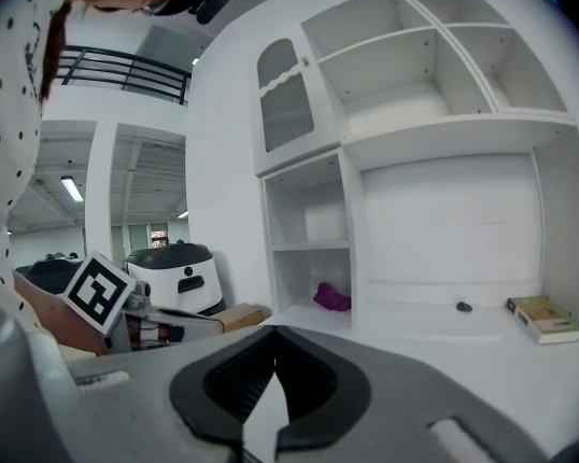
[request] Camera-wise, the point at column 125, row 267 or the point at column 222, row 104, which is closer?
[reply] The point at column 125, row 267.
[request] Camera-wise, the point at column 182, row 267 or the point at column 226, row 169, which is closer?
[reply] The point at column 182, row 267.
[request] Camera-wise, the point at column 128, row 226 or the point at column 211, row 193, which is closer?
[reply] The point at column 211, row 193.
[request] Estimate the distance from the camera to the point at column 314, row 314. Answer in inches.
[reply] 20.0 inches.
